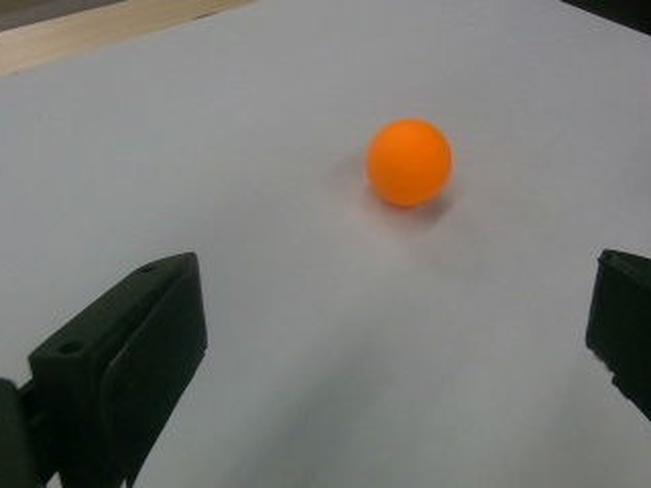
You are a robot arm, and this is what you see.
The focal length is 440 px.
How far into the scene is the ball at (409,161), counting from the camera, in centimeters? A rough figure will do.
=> Roughly 19 centimeters.
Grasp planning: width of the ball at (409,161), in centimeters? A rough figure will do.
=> Roughly 4 centimeters.
